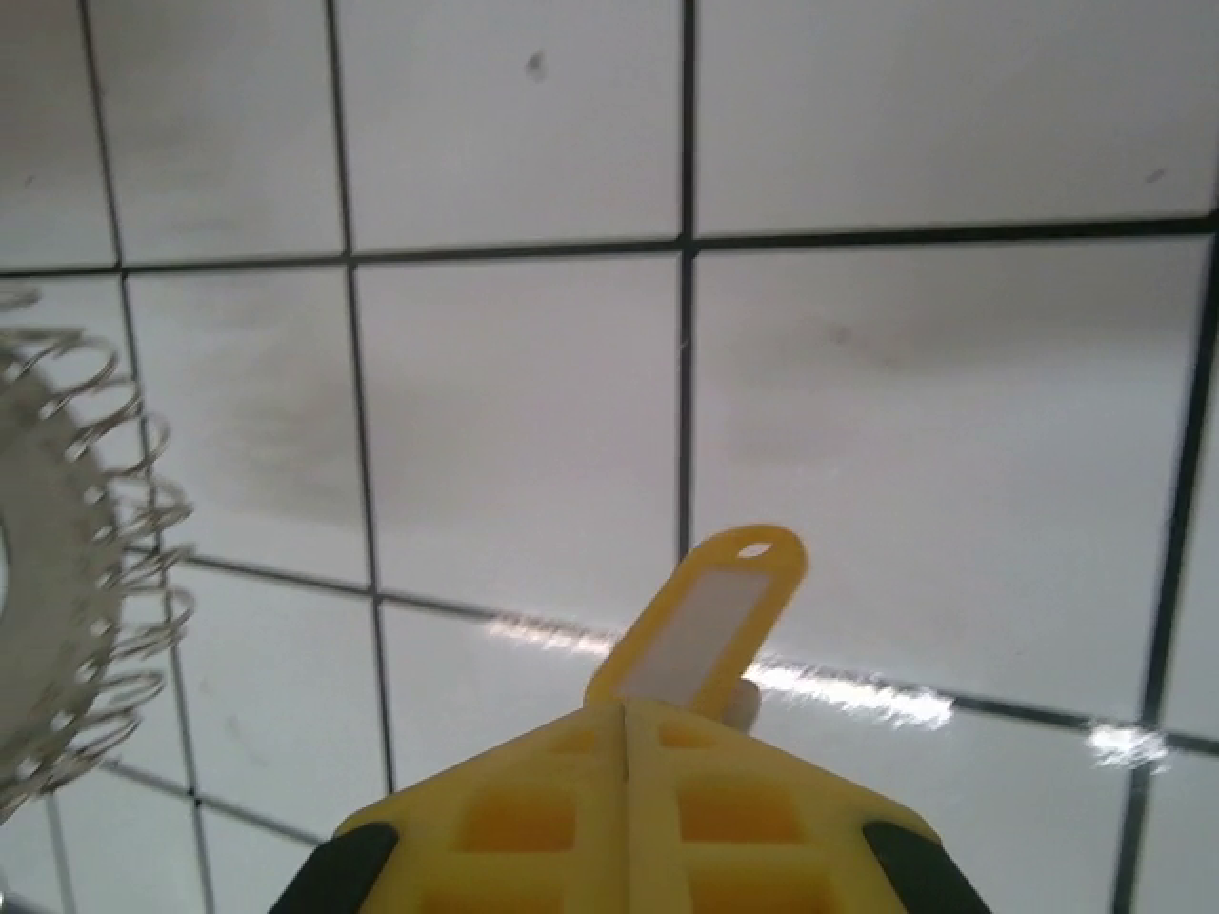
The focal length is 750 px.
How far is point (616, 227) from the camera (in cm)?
17.7
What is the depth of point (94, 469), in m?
0.175
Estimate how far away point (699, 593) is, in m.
0.185
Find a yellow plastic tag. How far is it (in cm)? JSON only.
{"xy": [701, 627], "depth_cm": 18.5}
